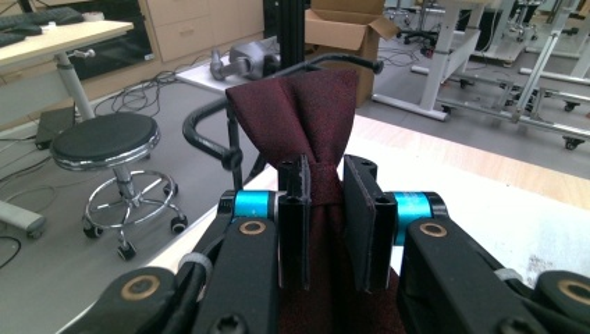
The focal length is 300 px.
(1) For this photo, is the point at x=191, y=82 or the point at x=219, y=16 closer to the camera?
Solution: the point at x=191, y=82
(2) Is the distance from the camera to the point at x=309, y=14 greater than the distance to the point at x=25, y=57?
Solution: yes
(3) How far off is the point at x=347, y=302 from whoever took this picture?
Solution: 0.09m
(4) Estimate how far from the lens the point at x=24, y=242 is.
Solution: 1.14m
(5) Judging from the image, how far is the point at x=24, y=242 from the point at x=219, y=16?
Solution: 2.36m
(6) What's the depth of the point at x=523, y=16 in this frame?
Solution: 2.88m
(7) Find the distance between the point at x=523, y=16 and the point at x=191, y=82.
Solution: 3.16m
